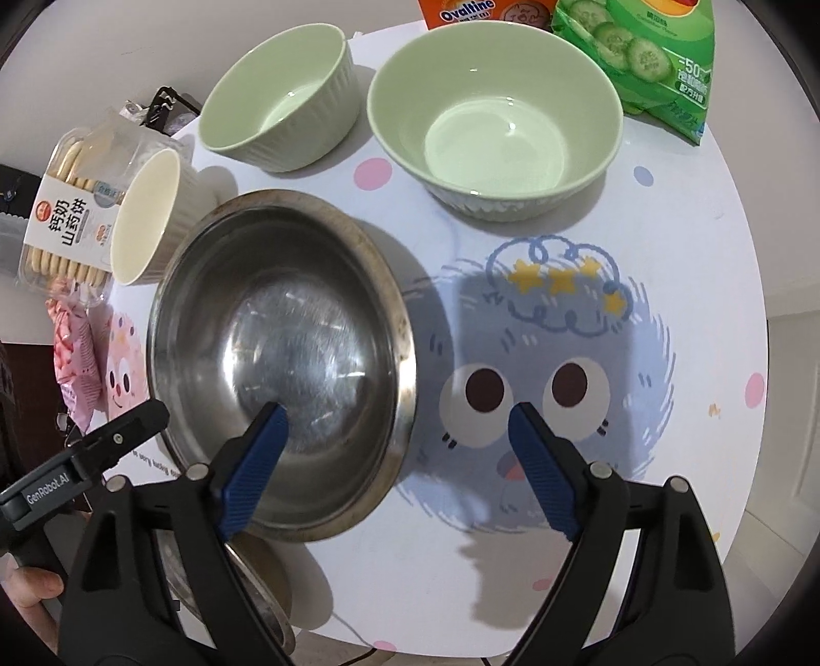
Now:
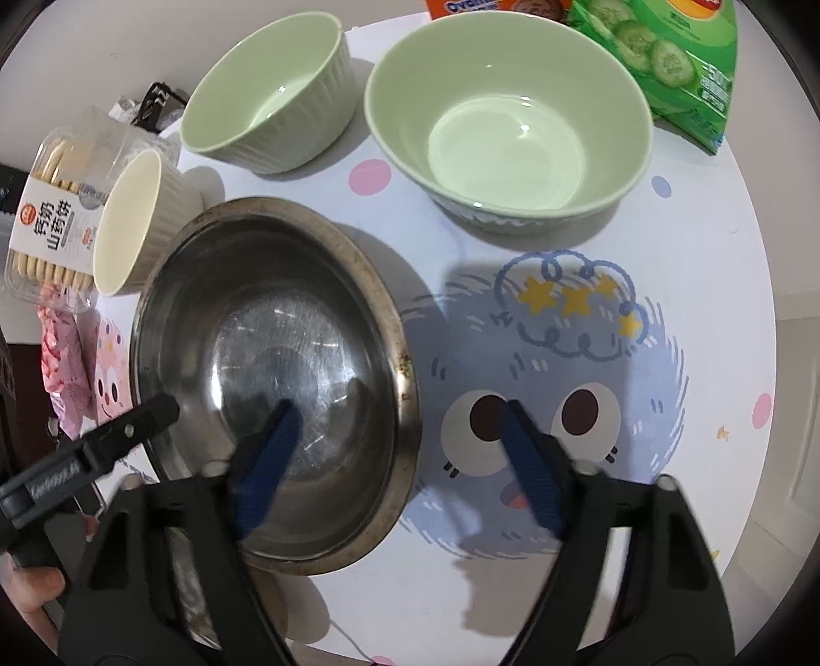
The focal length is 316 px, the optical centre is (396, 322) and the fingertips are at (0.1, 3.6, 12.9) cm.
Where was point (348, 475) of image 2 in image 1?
[352, 447]
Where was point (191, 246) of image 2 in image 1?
[209, 235]
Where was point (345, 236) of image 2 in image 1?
[352, 221]
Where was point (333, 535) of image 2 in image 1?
[336, 501]
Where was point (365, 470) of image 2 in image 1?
[367, 441]
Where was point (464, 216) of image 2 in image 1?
[457, 206]
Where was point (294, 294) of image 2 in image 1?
[304, 279]
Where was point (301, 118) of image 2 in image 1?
[310, 120]
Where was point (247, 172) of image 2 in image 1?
[259, 170]
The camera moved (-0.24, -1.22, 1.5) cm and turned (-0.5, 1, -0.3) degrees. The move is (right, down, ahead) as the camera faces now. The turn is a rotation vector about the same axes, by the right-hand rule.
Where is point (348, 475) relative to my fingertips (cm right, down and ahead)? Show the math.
Same point in image 1: (352, 447)
Lens distortion: too large to triangulate
Depth ≈ 14.9 cm
Right of the camera ≈ -2.5 cm
Down from the camera ≈ 8.0 cm
From the fingertips = (right, down, depth) − fingertips = (-2.5, 8.0, 14.9) − (0.1, 3.6, 12.9) = (-2.6, 4.4, 2.0) cm
Between the fingers? no
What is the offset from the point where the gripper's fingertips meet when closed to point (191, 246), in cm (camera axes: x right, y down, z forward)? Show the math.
Same point in image 1: (209, 235)
Lens distortion: too large to triangulate
Depth ≈ 13.9 cm
Right of the camera ≈ -11.0 cm
Down from the camera ≈ -4.1 cm
From the fingertips = (right, down, depth) − fingertips = (-11.0, -4.1, 13.9) − (0.1, 3.6, 12.9) = (-11.1, -7.7, 1.0) cm
Between the fingers? no
